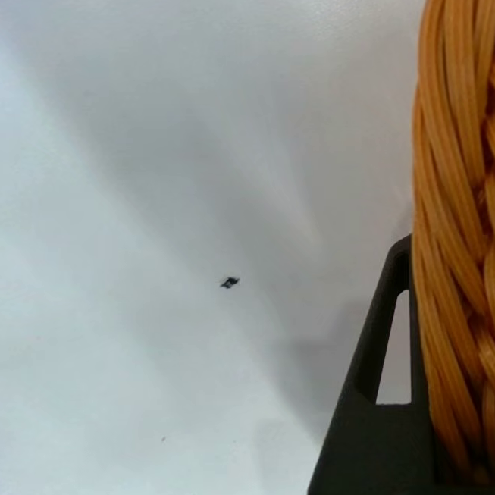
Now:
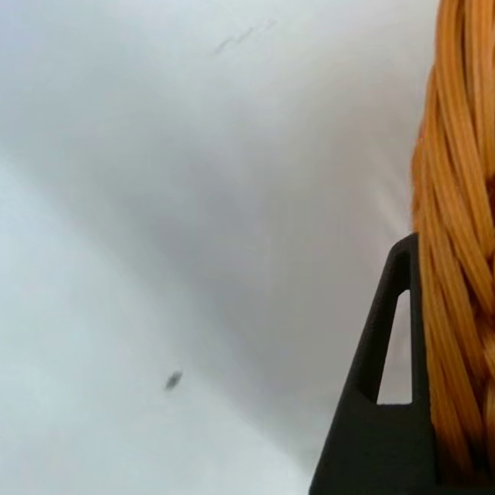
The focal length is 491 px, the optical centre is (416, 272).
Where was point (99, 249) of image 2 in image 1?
[185, 92]
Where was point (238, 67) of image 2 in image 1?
out of view
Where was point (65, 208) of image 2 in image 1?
[153, 24]
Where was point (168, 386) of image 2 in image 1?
[226, 285]
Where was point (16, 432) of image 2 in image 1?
[34, 303]
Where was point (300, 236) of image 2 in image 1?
hidden
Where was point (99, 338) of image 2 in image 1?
[159, 210]
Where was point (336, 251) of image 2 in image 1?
hidden
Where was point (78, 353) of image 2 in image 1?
[129, 223]
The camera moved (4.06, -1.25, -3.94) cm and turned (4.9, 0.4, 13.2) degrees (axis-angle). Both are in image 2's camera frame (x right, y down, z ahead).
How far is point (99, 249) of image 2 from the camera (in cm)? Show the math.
Match in image 1: (185, 92)
Lens distortion: small
Without the rotation = (185, 92) rotated by (-4.9, -0.4, -13.2) degrees = (156, 193)
Parallax in x = 156 − 99 = 57 px
Pixels from centre = 156 − 416 = -260 px
Depth = (focal length × move right − pixels from centre × move ahead) / parallax = (491 × 4.06 − (-260) × (-3.94)) / 57 = (1993.46 − 1024.4) / 57 = 969.06 / 57 = 17.0 cm
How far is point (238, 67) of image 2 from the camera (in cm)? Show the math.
Match in image 1: out of view, so can't triangulate
Depth by eye ≈ 16.2 cm
